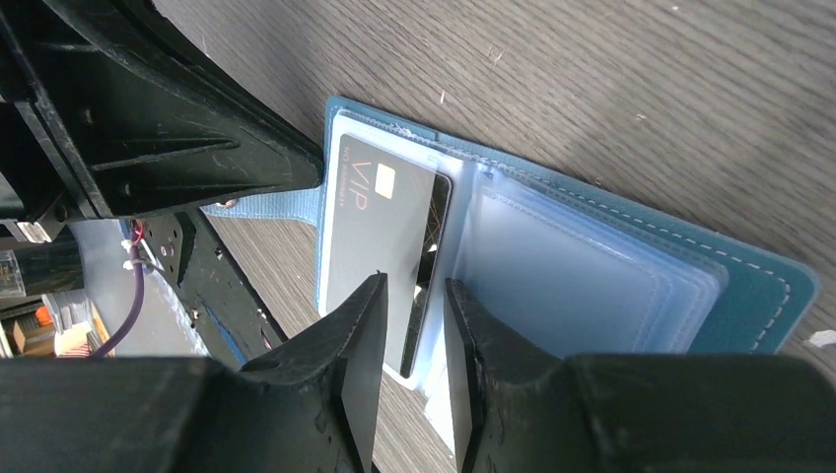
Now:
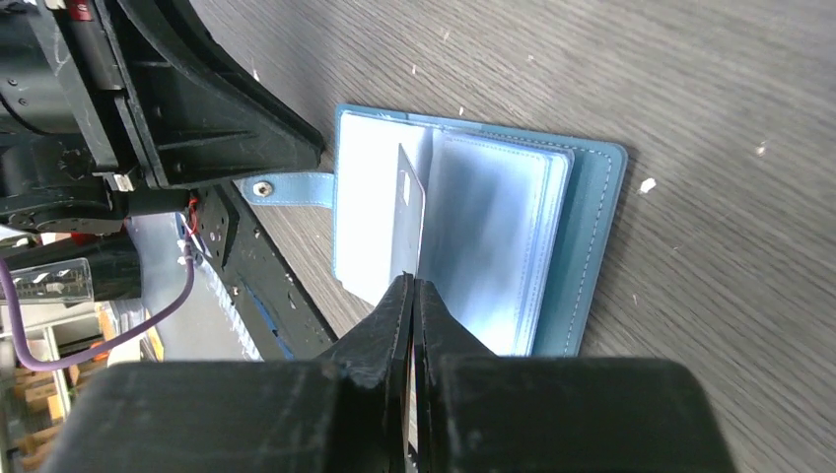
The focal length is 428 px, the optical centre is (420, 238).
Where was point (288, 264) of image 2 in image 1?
[260, 298]
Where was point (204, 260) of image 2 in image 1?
[155, 271]
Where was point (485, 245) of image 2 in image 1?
hidden
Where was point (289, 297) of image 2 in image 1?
[263, 334]
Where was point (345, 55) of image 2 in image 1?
[337, 58]
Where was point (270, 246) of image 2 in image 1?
[237, 273]
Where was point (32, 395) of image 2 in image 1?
out of view
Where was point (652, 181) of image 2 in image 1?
[831, 334]
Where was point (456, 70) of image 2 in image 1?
[511, 111]
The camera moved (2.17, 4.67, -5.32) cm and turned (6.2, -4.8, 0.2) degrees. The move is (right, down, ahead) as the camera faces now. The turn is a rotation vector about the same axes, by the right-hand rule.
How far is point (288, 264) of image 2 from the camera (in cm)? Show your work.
Same point in image 1: (260, 298)
Lens distortion: small
With the camera's turn undone = (260, 298) rotated by (-6.2, 4.8, -0.2) degrees = (297, 344)
Disparity in y = 344 − 264 = 80 px
Pixels from centre = 344 − 238 = 106 px
Depth = (focal length × move down − pixels from centre × move ahead) / disparity = (428 × 4.67 − 106 × (-5.32)) / 80 = (1998.76 − (-563.92)) / 80 = 2562.68 / 80 = 32.0 cm
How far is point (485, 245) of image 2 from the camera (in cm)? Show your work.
Same point in image 1: hidden, so can't triangulate
Depth ≈ 16.4 cm
